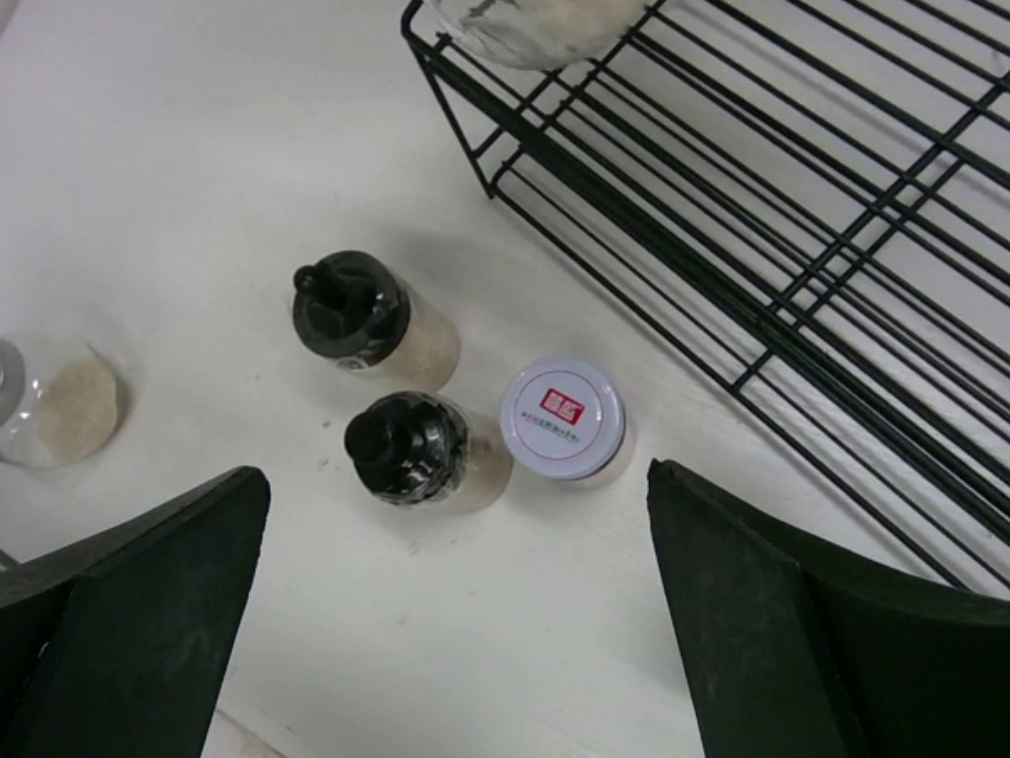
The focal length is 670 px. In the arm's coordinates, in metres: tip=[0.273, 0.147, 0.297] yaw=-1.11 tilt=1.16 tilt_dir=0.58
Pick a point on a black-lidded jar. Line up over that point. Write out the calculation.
Black-lidded jar: at (362, 318)
Where the gripper would land: (600, 538)
Gap right in the image ≈ -0.104 m
Gap up in the image ≈ 0.111 m
Image right, in the arm's axes = (cos(yaw), sin(yaw)) = (cos(-1.11), sin(-1.11)) = (0.445, -0.896)
Image up, in the arm's axes = (-sin(yaw), cos(yaw)) = (0.896, 0.445)
Move = gap right * image right + gap up * image up = -0.104 * (0.445, -0.896) + 0.111 * (0.896, 0.445) = (0.053, 0.143) m
New position = tip + move = (0.273, 0.147) + (0.053, 0.143) = (0.326, 0.290) m
Distance to move = sqrt(0.053^2 + 0.143^2) = 0.153 m
Already lined up (within 0.02 m)? 0.153 >= 0.02, so no
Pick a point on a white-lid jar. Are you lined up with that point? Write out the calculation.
White-lid jar: at (563, 419)
Where the gripper would land: (600, 538)
Gap right in the image ≈ -0.003 m
Gap up in the image ≈ 0.053 m
Image right, in the arm's axes = (cos(yaw), sin(yaw)) = (cos(-1.11), sin(-1.11)) = (0.445, -0.896)
Image up, in the arm's axes = (-sin(yaw), cos(yaw)) = (0.896, 0.445)
Move = gap right * image right + gap up * image up = -0.003 * (0.445, -0.896) + 0.053 * (0.896, 0.445) = (0.046, 0.026) m
New position = tip + move = (0.273, 0.147) + (0.046, 0.026) = (0.319, 0.173) m
Distance to move = sqrt(0.046^2 + 0.026^2) = 0.053 m
Lined up (within 0.02 m)? 0.053 >= 0.02, so no
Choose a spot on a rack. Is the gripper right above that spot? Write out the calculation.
Rack: at (775, 168)
Where the gripper would land: (600, 538)
Gap right in the image ≈ 0.125 m
Gap up in the image ≈ 0.221 m
Image right, in the arm's axes = (cos(yaw), sin(yaw)) = (cos(-1.11), sin(-1.11)) = (0.445, -0.896)
Image up, in the arm's axes = (-sin(yaw), cos(yaw)) = (0.896, 0.445)
Move = gap right * image right + gap up * image up = 0.125 * (0.445, -0.896) + 0.221 * (0.896, 0.445) = (0.254, -0.014) m
New position = tip + move = (0.273, 0.147) + (0.254, -0.014) = (0.527, 0.133) m
Distance to move = sqrt(0.254^2 + (-0.014)^2) = 0.254 m
Lined up (within 0.02 m)? 0.254 >= 0.02, so no
